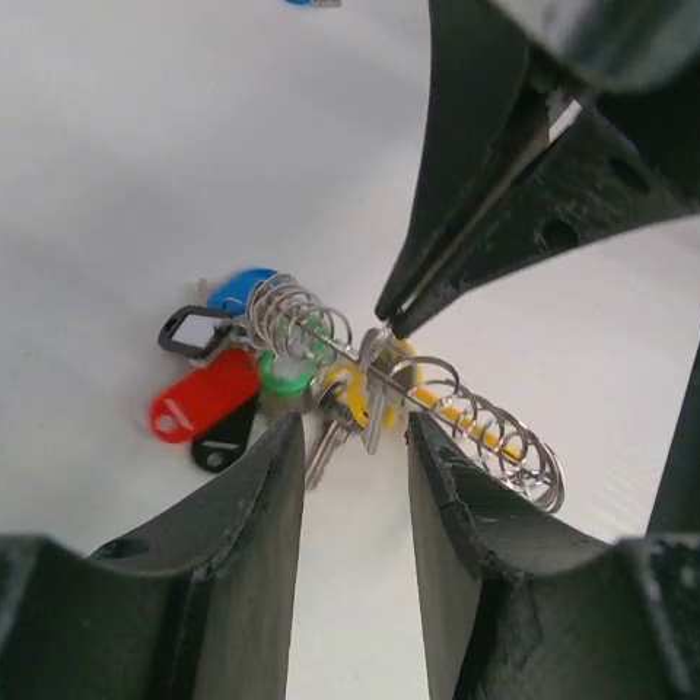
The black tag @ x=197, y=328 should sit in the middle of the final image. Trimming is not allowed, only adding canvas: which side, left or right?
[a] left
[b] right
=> [a] left
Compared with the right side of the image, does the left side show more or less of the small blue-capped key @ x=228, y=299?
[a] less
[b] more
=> [b] more
